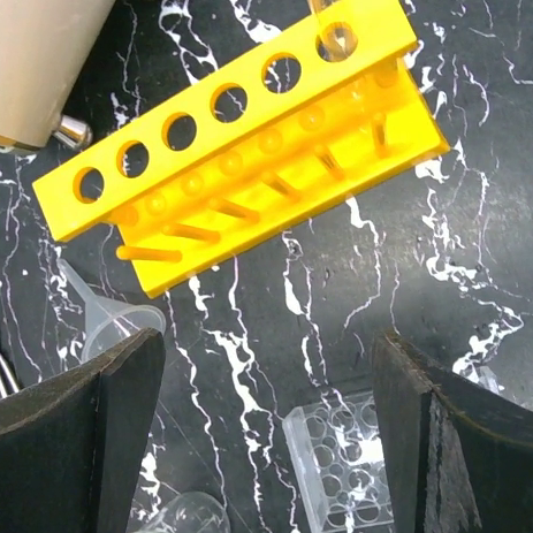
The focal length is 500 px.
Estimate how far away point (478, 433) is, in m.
0.068
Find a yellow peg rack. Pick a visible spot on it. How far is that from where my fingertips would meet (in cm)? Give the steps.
Where the fingertips would meet: pixel (263, 340), depth ≈ 14.9 cm
Yellow peg rack: pixel (189, 233), depth ≈ 30.9 cm
Forward = object depth - fingertip depth = 30.9 - 14.9 = 16.0 cm
Right of the fingertips ≈ -5.4 cm
Down from the fingertips ≈ -4.7 cm
Straight-line distance = sqrt(forward^2 + right^2 + down^2) = sqrt(16.0^2 + (-5.4)^2 + (-4.7)^2) = 17.5 cm
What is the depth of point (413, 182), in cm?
32.9
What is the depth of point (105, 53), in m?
0.387
